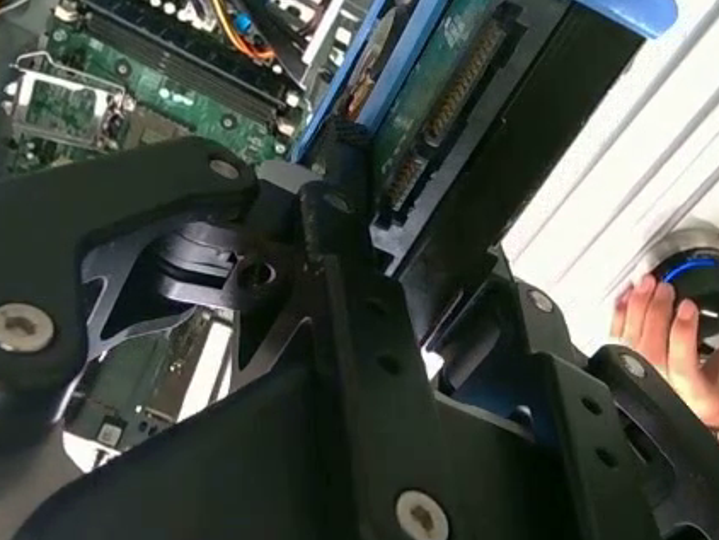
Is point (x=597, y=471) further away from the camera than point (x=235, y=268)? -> No
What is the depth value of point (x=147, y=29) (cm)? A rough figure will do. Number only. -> 38
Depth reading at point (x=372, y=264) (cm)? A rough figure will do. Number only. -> 11
